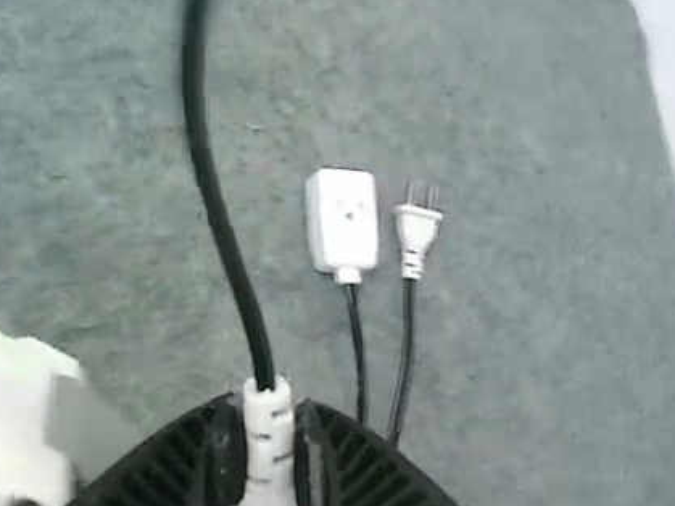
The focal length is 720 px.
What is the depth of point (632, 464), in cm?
44.0
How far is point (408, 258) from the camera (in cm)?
39.0
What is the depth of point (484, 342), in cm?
40.9
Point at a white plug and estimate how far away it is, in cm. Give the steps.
Location: (340, 194)
Edge pixels: (342, 170), (342, 282)
Apparent size = 282 - 170 = 112 px
True size ≈ 5.7 cm
Depth = focal length × true size / apparent size = 720 × 5.7 / 112 = 36.6 cm
